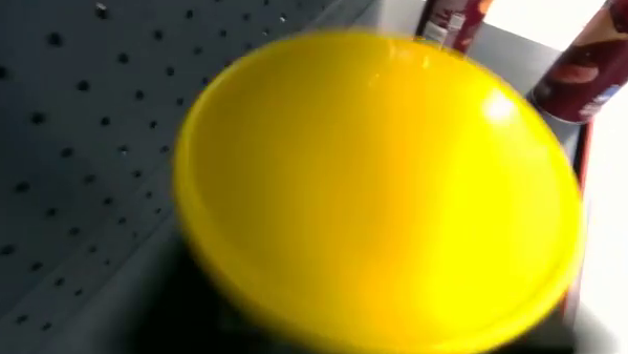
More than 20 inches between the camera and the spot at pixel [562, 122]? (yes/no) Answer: No.
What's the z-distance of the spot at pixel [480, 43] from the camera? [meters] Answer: 0.452
